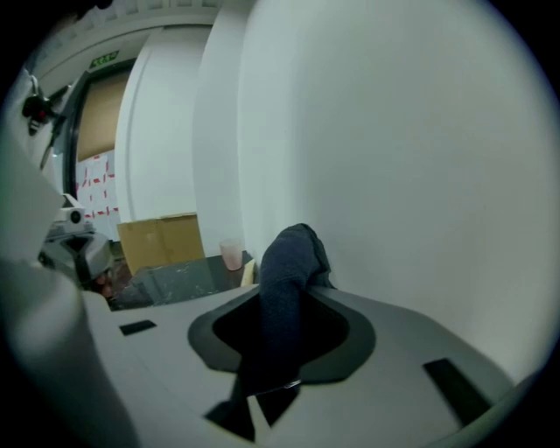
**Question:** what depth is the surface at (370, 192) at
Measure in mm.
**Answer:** 97 millimetres

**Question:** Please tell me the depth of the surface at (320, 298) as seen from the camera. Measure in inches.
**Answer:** 3.0 inches

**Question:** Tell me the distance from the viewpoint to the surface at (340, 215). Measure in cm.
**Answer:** 13.1 centimetres

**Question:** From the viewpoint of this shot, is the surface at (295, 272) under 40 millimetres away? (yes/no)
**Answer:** no

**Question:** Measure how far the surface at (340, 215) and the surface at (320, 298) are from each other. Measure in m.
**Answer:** 0.087 metres

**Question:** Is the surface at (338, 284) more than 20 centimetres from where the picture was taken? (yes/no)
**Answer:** no

